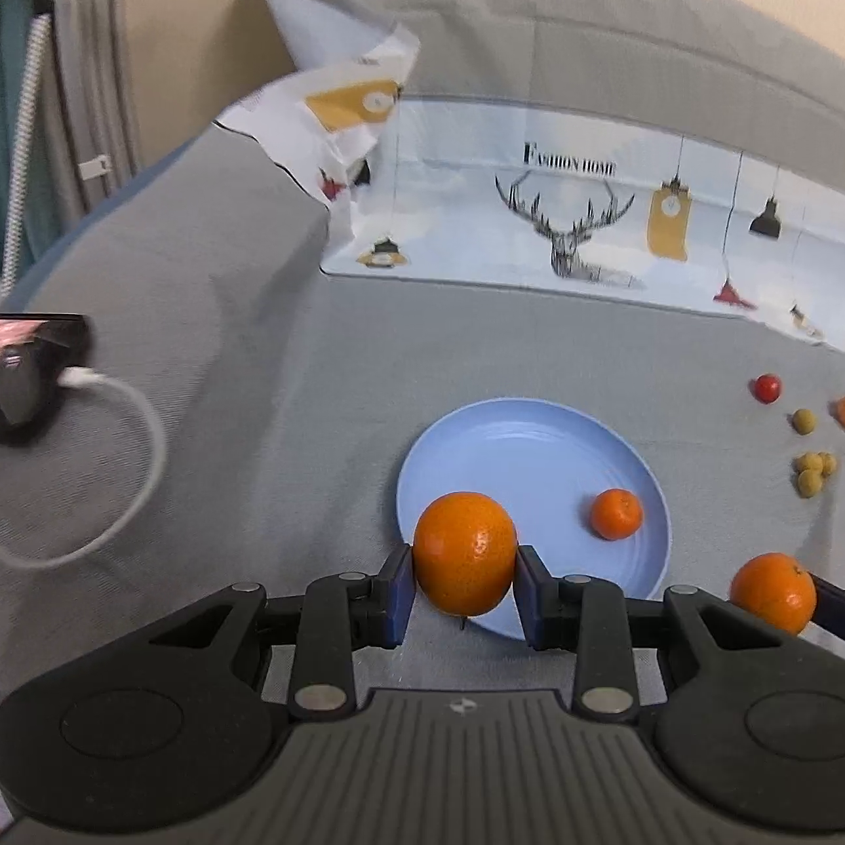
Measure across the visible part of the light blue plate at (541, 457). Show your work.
Actual size ≈ 19.5 cm
Opposite edges: (408, 454), (669, 518)
Apparent size = √((669 − 408)² + (518 − 454)²) = 269 px
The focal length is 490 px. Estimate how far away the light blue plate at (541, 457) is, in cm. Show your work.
Distance = focal length × actual size ÷ apparent size = 490 × 19.5 ÷ 269 = 35.5 cm
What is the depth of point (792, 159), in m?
0.51
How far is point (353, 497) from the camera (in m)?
0.34
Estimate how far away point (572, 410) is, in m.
0.38
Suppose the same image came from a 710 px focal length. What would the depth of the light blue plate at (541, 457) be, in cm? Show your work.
Distance = focal length × actual size ÷ apparent size = 710 × 19.5 ÷ 269 = 51.5 cm
